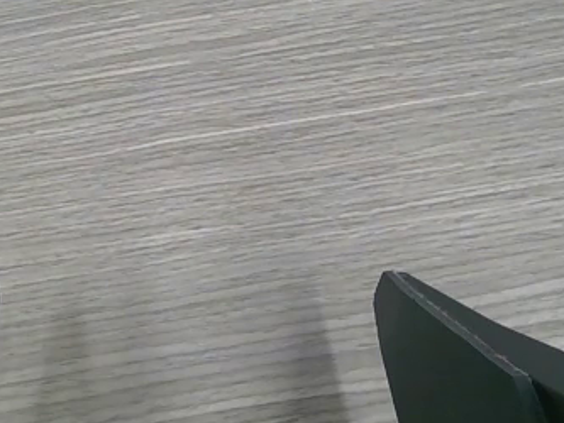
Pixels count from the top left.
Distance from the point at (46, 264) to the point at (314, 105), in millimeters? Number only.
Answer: 106
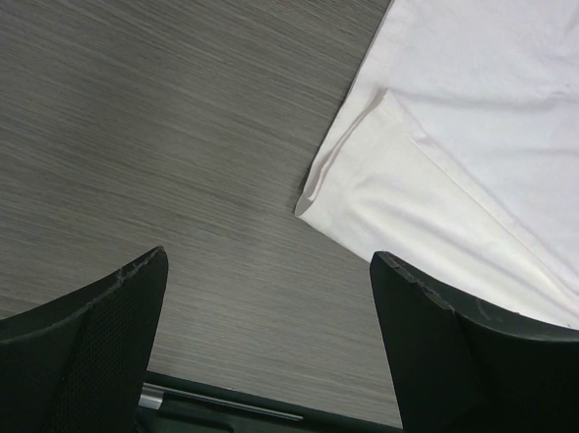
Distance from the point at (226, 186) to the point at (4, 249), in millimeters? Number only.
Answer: 178
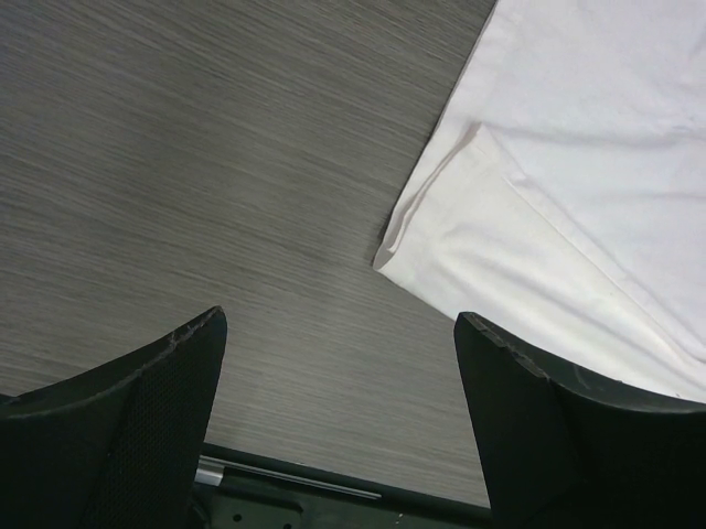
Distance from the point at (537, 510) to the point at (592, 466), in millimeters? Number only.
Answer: 27
